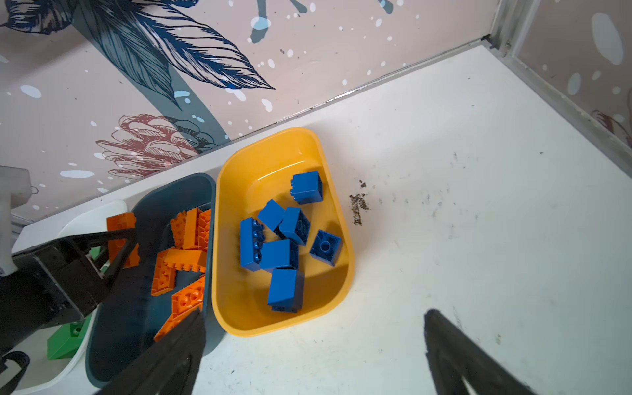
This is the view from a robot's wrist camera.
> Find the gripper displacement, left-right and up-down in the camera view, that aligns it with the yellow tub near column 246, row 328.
Move 6.9 centimetres left and 13.1 centimetres down to align with the yellow tub near column 246, row 328.
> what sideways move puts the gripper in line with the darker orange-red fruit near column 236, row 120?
This photo doesn't show any darker orange-red fruit.
